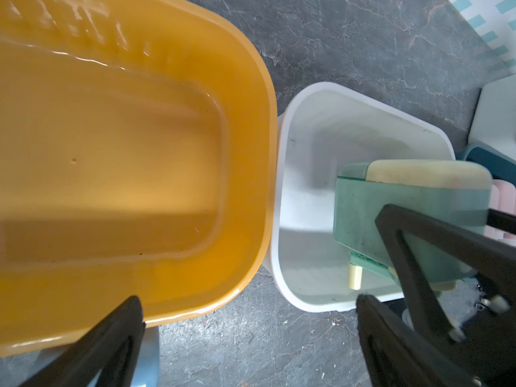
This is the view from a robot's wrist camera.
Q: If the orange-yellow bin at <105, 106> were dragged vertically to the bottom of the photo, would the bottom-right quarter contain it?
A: No
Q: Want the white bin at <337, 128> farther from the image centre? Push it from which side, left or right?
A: Left
